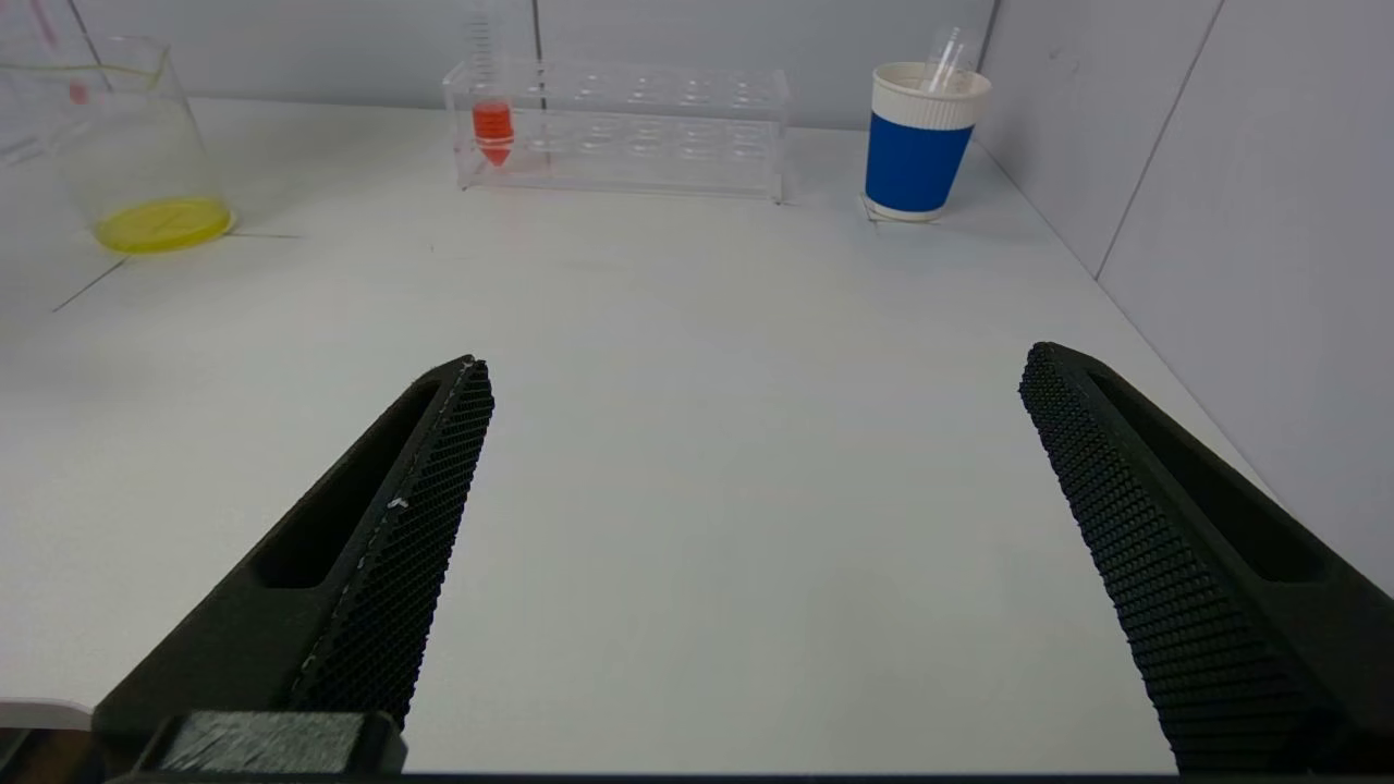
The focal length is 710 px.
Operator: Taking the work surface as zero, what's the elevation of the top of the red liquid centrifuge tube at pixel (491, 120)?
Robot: approx. 5.0 cm
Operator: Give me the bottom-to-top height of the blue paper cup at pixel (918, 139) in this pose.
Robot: approx. 8.9 cm
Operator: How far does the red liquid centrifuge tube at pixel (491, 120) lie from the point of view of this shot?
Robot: approx. 49.9 cm
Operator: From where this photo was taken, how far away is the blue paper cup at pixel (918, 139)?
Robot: approx. 46.0 cm
